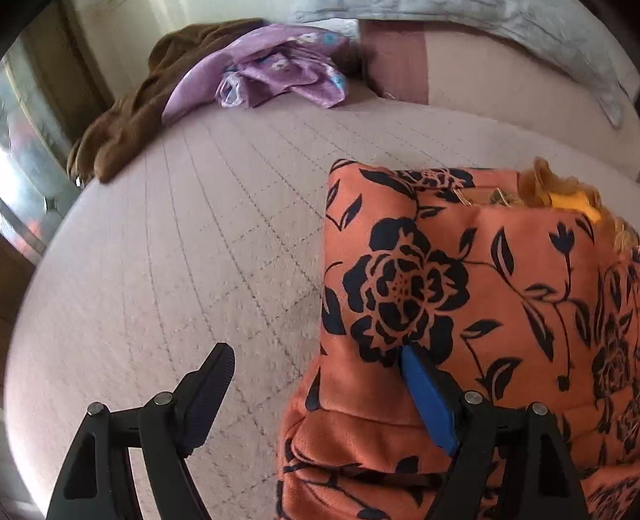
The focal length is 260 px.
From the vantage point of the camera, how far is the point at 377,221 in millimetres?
134

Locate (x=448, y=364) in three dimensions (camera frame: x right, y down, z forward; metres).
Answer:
(0.060, 0.047, 0.102)

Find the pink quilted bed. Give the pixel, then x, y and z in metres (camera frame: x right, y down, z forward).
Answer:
(182, 250), at (-0.106, -0.009, 0.178)

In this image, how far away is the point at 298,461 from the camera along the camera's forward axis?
83 millimetres

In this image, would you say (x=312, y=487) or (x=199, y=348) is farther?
(x=199, y=348)

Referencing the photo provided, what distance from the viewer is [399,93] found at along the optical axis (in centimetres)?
33.8

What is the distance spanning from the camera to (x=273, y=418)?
10.6cm

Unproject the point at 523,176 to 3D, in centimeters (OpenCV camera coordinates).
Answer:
(19.2, -8.3, 17.6)

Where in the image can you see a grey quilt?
(504,20)

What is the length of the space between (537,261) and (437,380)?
103 mm

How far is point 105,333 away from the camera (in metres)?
0.143

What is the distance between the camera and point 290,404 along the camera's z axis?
0.356 feet

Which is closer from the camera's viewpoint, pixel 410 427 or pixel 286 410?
pixel 410 427

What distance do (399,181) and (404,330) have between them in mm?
94

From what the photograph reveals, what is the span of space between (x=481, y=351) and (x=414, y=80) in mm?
395

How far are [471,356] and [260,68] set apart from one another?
0.362 m

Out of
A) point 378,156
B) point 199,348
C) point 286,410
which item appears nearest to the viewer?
point 286,410

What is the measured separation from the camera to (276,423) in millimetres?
105

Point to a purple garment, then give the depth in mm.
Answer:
[274,70], 258 mm

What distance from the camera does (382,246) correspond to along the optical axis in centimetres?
12.6

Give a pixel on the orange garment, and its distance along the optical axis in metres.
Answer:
[484, 308], 0.112 metres
